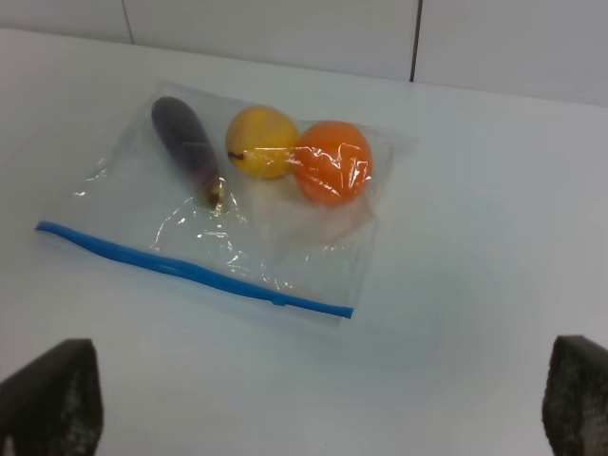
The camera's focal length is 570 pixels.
distance from camera to point (591, 161) (cm): 58.3
point (151, 210) distance from viewpoint (cm): 55.0
distance to point (402, 205) minus distance to point (403, 443) (cm): 16.1
nearer item, point (204, 427) vs point (143, 282): point (204, 427)
true distance point (82, 395) to point (204, 427) (cm): 30.3
3D dist point (591, 161) to point (402, 205) (cm): 20.5
camera range to point (82, 395) (cm): 11.1
